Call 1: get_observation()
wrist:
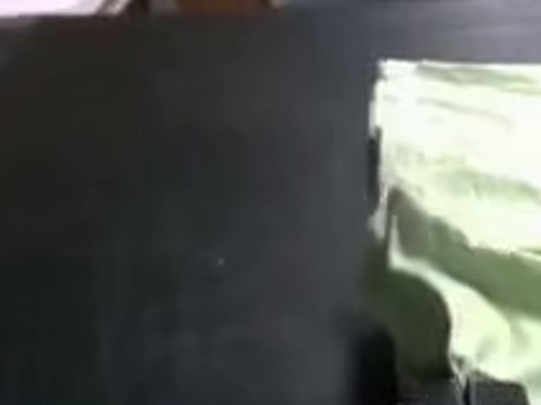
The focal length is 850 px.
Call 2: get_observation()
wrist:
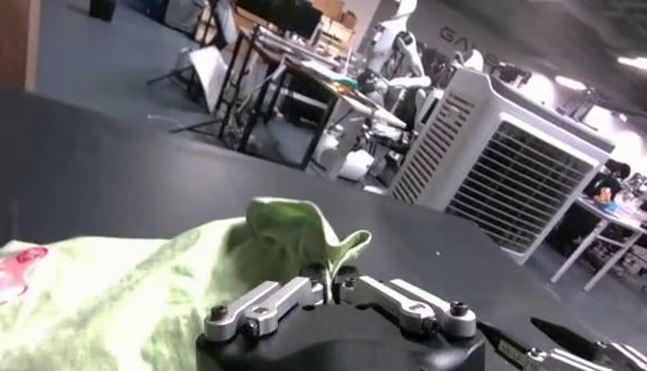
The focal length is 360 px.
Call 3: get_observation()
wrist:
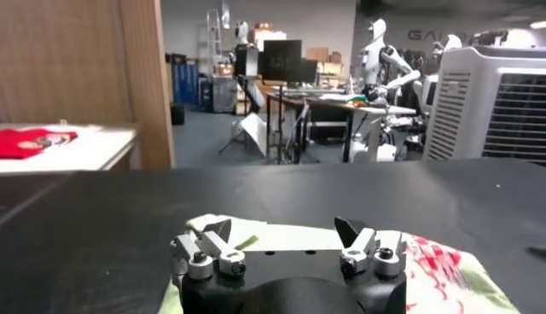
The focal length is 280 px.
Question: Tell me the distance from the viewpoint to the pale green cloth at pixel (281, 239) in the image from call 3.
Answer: Depth: 387mm.

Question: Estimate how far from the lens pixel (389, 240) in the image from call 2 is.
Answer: Its depth is about 600mm.

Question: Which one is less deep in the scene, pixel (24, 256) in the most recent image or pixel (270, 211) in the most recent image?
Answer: The closer one is pixel (24, 256) in the most recent image.

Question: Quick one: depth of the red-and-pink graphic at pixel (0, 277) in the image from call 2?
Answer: It's roughly 240mm from the lens.

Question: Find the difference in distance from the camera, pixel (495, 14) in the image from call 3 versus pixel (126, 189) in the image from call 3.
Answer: By about 5718mm.

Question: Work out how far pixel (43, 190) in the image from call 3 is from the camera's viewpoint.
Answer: Roughly 512mm from the viewpoint.

